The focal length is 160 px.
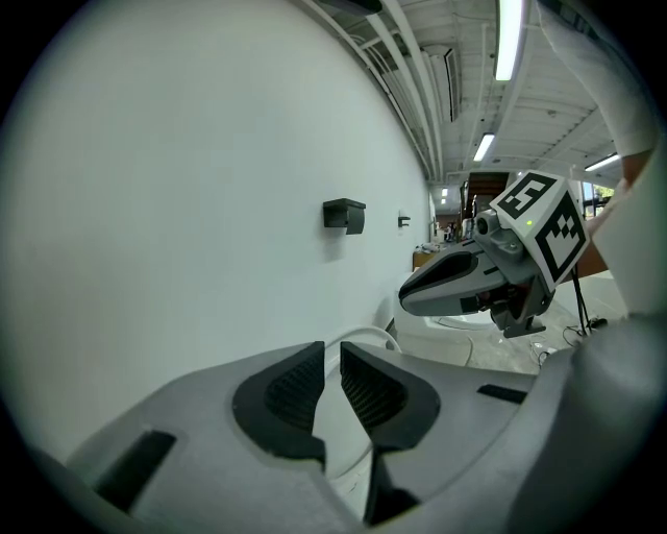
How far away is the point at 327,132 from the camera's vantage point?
586 mm

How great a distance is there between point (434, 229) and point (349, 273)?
5367 millimetres

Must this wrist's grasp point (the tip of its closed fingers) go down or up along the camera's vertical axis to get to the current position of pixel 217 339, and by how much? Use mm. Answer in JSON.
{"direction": "down", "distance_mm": 135}

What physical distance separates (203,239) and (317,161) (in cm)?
49.7

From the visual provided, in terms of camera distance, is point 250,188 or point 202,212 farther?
point 250,188

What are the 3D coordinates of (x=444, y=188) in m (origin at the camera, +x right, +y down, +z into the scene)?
(4.163, -2.851, 4.729)

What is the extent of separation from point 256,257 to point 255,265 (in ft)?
0.076

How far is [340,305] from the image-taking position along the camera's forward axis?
2.480ft

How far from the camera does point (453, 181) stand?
408.7 centimetres

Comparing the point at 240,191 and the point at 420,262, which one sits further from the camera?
the point at 420,262

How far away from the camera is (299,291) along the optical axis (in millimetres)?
547

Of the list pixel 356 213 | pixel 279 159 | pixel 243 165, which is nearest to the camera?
pixel 243 165

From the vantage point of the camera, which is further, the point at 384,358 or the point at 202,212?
the point at 202,212

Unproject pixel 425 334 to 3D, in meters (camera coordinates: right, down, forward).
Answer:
(0.644, 0.468, 0.933)

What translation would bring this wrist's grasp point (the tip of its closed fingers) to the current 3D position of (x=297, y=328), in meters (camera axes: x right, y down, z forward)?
(-0.130, 0.175, 0.438)

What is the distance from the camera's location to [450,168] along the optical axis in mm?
3346

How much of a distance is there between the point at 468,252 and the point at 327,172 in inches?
24.67

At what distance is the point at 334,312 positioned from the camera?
722mm

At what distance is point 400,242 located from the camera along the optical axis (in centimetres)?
160.2

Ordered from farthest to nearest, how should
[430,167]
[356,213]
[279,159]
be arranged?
[430,167] > [356,213] > [279,159]

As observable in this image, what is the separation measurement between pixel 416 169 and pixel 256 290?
3.410 meters

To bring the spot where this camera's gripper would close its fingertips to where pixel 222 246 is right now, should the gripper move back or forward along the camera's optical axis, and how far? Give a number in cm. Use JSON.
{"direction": "forward", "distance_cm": 22.7}

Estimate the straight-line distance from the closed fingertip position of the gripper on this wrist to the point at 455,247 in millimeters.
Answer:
167

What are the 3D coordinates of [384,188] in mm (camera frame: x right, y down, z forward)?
(417, -612, 1138)

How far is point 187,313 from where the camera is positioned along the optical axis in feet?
0.902

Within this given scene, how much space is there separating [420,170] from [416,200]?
4.591 ft

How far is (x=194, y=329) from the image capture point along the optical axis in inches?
11.26
